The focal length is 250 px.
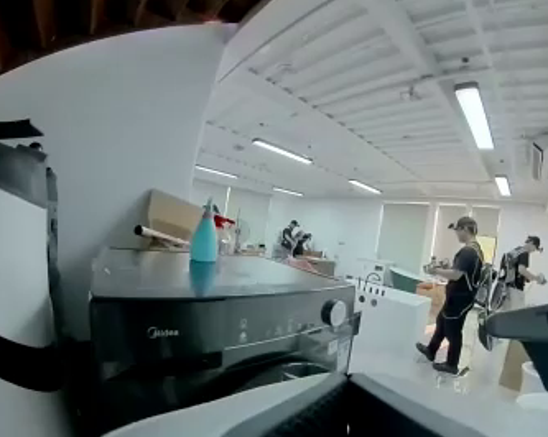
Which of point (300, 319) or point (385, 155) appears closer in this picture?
point (300, 319)

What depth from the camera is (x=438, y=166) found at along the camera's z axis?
389.0cm

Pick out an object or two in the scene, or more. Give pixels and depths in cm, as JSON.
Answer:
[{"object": "machine", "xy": [234, 329], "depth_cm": 42.2}]

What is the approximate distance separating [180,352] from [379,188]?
5.284 metres

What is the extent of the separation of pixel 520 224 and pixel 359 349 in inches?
167.72

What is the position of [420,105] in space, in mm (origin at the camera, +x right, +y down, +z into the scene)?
(1590, -1367, 2442)

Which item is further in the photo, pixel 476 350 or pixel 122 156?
pixel 476 350

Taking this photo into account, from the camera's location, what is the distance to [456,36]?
4.510 feet

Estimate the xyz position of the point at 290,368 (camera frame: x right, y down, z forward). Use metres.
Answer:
(0.022, 0.328, 0.490)

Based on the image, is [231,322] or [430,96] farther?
[430,96]

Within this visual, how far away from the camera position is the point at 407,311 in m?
2.563

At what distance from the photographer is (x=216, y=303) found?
1.338ft

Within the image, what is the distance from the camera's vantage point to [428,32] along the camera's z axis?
1457 mm

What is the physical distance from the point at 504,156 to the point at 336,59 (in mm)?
2832

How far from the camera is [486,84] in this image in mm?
1635

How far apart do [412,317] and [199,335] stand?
9.540 feet

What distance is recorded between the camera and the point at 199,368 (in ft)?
1.265

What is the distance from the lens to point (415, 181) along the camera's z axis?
4.766 m
